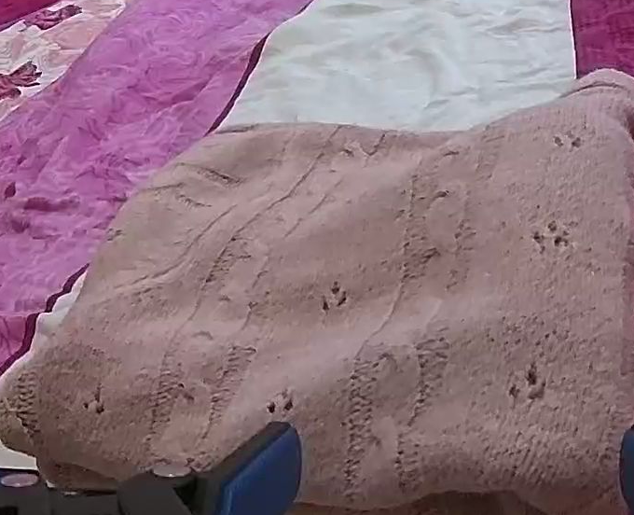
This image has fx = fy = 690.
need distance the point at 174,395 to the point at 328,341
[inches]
Approx. 2 in.

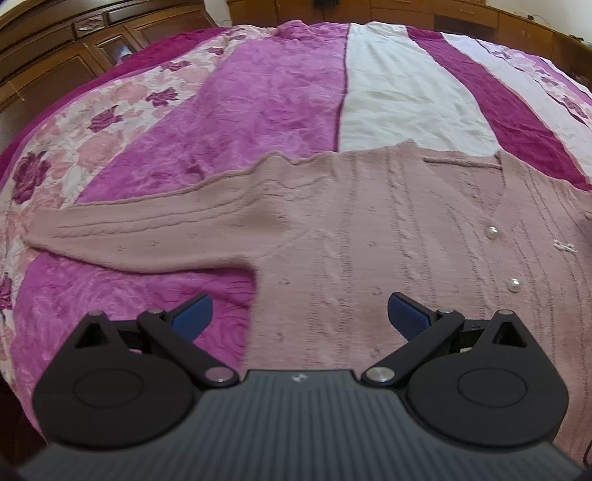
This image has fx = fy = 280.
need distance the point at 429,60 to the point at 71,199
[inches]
Approx. 37 in.

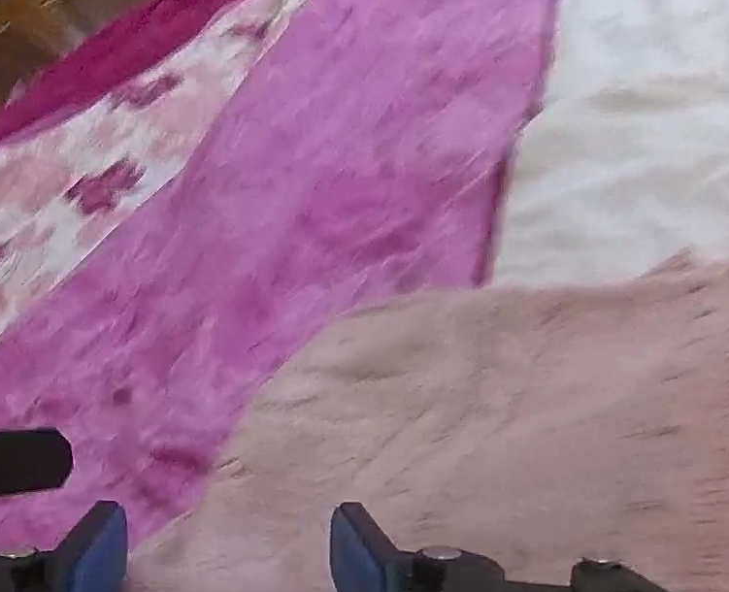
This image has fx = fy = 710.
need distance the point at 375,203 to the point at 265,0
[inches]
Approx. 33 in.

